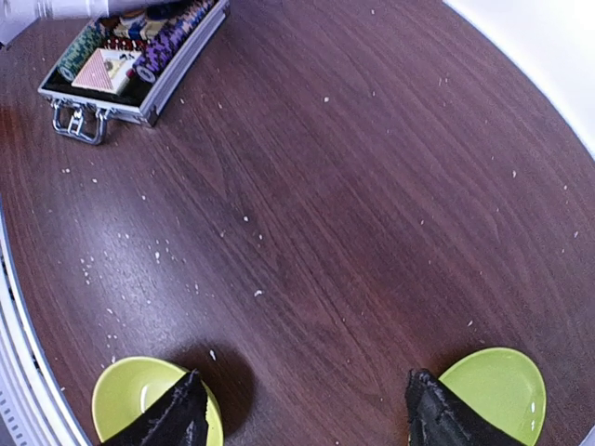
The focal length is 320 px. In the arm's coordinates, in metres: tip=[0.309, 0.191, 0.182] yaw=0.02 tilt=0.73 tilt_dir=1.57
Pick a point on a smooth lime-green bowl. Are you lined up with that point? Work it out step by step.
Smooth lime-green bowl: pixel (133, 383)
Where the gripper would land if lowered straight down: (302, 349)
Error right in the image ≈ -0.147 m
Error up in the image ≈ -0.038 m
Image right, in the arm's axes = (cos(yaw), sin(yaw)) = (cos(0.02), sin(0.02)) = (1.000, 0.020)
Image up, in the arm's axes = (-sin(yaw), cos(yaw)) = (-0.020, 1.000)
Move = error right · image right + error up · image up = -0.147 · (1.000, 0.020) + (-0.038) · (-0.020, 1.000) = (-0.146, -0.041) m
New position = tip + move = (0.309, 0.191) + (-0.146, -0.041) = (0.163, 0.150) m
Distance to move = √((-0.146)² + (-0.041)²) = 0.152 m
Lined up (within 0.02 m)? 0.152 ≥ 0.02, so no
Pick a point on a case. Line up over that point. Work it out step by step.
Case: pixel (106, 106)
Where the gripper would land if lowered straight down: (302, 349)
Error right in the image ≈ -0.210 m
Error up in the image ≈ 0.233 m
Image right, in the arm's axes = (cos(yaw), sin(yaw)) = (cos(0.02), sin(0.02)) = (1.000, 0.020)
Image up, in the arm's axes = (-sin(yaw), cos(yaw)) = (-0.020, 1.000)
Move = error right · image right + error up · image up = -0.210 · (1.000, 0.020) + 0.233 · (-0.020, 1.000) = (-0.215, 0.229) m
New position = tip + move = (0.309, 0.191) + (-0.215, 0.229) = (0.094, 0.420) m
Distance to move = √((-0.215)² + 0.229²) = 0.314 m
Lined up already (within 0.02 m)? 0.314 ≥ 0.02, so no
